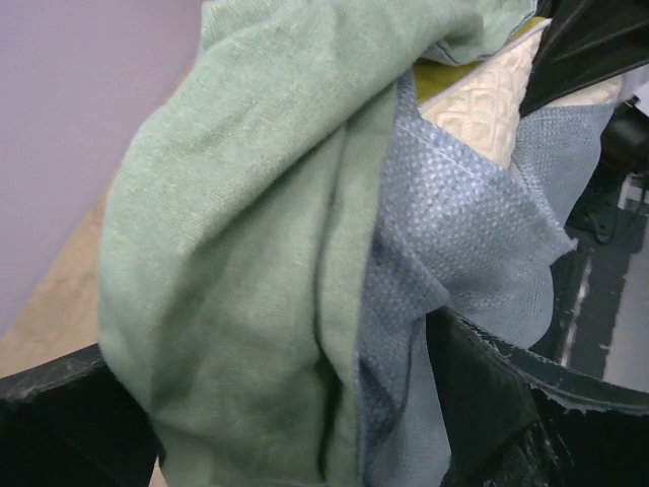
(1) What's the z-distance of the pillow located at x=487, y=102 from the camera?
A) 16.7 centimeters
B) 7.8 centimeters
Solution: A)
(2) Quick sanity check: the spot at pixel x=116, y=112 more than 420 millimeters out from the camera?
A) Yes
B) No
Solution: A)
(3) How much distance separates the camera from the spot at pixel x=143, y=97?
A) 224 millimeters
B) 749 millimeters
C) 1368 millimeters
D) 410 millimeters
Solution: B)
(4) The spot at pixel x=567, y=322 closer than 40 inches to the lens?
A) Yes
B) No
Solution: A)
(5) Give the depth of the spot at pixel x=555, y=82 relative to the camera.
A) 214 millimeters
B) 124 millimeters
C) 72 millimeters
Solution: A)
